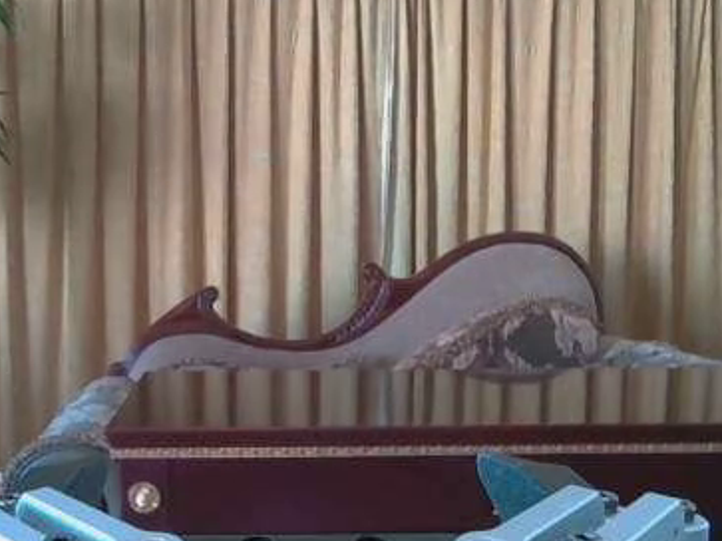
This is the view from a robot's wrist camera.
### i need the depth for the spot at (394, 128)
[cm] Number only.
327.1

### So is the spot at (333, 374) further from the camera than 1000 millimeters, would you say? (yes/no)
yes

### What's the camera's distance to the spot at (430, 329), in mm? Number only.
2688

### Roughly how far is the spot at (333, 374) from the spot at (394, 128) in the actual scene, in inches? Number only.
78.3

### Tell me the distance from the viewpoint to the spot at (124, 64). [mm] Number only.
3077

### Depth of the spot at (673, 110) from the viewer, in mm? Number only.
3497

